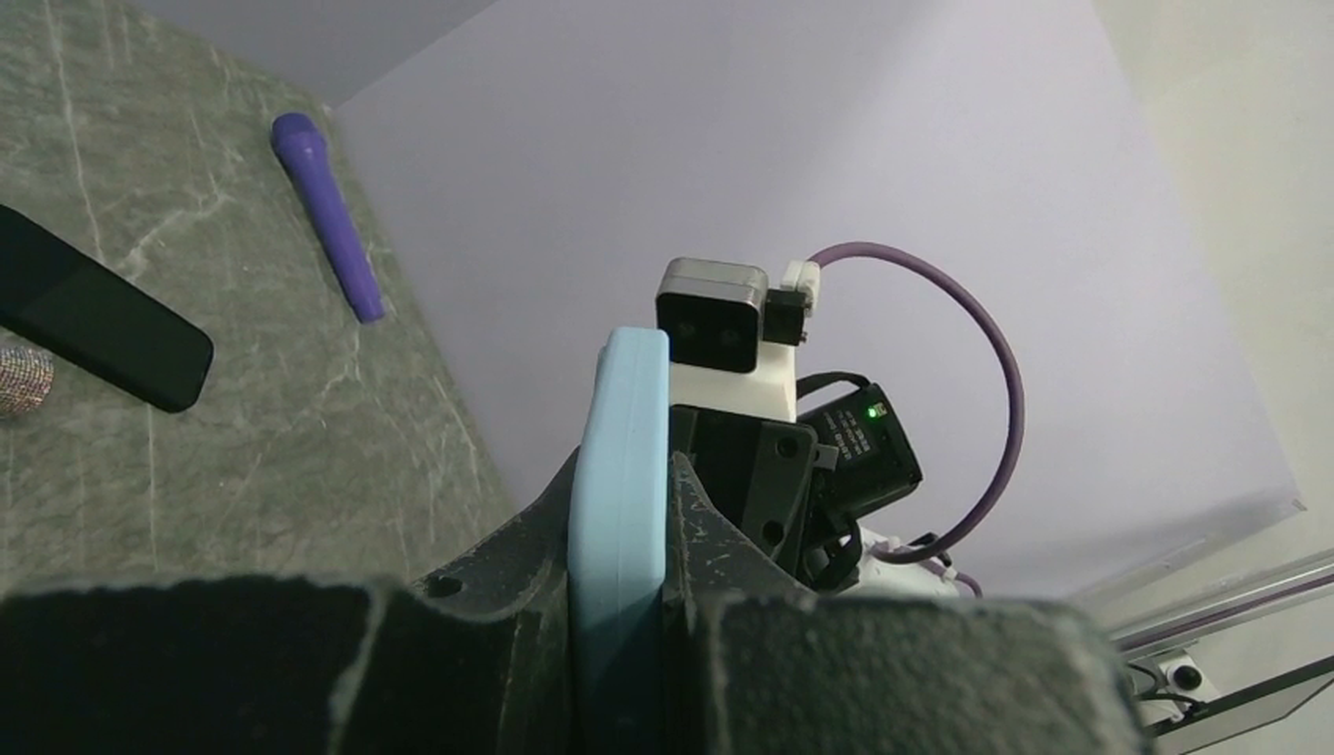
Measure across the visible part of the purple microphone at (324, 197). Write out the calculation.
True size ≈ 22.9 cm
Edges: (284, 116), (382, 313)
Size in pixels = √((382 − 284)² + (313 − 116)²) = 220 px
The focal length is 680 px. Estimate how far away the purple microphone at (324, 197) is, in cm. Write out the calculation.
Distance = focal length × true size / size in pixels = 680 × 22.9 / 220 = 70.8 cm
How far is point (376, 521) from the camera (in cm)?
60.2
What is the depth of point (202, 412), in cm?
48.6
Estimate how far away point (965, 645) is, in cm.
3.3
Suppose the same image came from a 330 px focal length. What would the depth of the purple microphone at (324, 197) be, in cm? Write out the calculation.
Distance = focal length × true size / size in pixels = 330 × 22.9 / 220 = 34.3 cm
